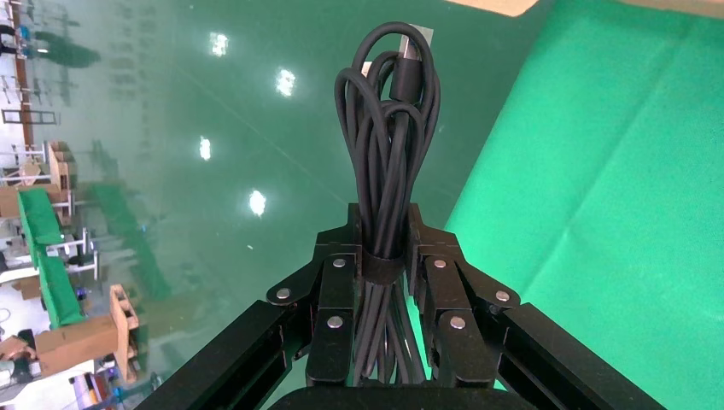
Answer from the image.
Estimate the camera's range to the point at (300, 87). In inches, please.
23.3 in.
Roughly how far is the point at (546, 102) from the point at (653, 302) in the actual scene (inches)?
8.2 in.
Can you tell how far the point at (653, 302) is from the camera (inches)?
13.0 in.
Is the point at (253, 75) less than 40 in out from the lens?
Yep.
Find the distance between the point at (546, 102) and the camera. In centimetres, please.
36.3 cm.
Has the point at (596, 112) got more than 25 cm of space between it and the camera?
Yep.
